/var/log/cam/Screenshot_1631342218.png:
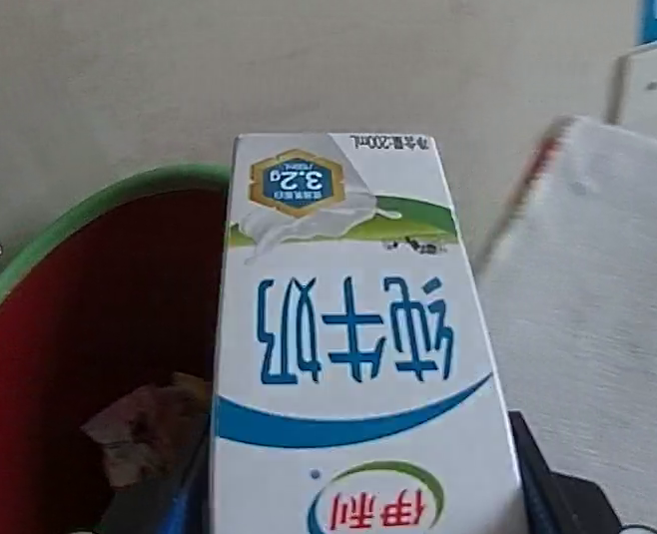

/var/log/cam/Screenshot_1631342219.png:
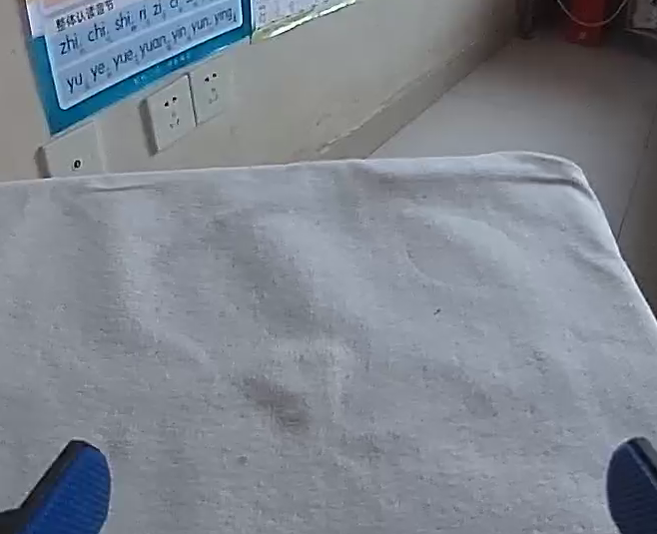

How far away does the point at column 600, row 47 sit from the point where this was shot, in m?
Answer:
approx. 2.102m
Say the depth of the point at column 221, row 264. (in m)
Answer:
approx. 0.394m
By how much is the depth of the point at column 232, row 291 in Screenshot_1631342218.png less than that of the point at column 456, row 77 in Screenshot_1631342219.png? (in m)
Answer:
1.659m
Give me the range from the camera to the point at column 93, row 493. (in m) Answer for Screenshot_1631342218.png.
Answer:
approx. 0.397m
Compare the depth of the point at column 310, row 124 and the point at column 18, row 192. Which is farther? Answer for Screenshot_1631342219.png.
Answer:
the point at column 310, row 124
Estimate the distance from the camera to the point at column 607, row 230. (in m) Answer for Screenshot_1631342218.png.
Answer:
approx. 0.302m
